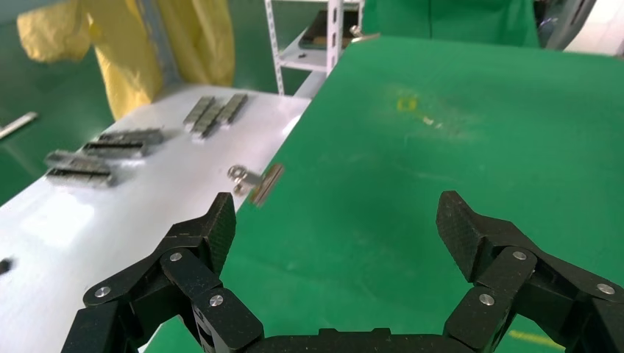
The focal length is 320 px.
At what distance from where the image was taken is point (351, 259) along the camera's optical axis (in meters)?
0.348

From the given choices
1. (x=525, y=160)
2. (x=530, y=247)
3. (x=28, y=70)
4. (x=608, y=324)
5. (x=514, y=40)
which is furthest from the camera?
(x=28, y=70)

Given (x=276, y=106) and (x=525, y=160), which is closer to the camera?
(x=525, y=160)

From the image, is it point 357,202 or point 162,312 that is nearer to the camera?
point 162,312

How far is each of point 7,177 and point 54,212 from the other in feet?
5.825

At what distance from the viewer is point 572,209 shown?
38.4cm

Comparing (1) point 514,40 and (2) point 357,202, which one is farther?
(1) point 514,40

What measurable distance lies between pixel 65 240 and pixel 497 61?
87.8 cm

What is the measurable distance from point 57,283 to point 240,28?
288.8 cm

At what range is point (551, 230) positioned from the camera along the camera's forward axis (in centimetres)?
36.4

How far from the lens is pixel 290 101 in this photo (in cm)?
80.9

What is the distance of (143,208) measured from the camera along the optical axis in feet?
1.889

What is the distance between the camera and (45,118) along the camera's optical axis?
222.5 centimetres

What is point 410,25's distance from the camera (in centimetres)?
128.7

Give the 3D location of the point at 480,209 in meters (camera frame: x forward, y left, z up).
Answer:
(0.388, -0.205, -0.036)

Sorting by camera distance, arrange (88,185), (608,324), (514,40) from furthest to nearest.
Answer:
(514,40) > (88,185) > (608,324)

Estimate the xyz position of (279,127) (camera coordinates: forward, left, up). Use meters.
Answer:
(0.733, 0.076, 0.121)

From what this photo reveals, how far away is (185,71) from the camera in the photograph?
2.912 feet

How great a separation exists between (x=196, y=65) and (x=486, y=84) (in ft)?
2.344

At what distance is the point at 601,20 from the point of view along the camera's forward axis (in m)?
1.561

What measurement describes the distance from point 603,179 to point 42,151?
2595 mm

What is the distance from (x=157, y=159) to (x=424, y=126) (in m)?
0.529

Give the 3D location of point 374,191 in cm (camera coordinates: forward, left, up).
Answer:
(41.6, -8.0, -1.5)
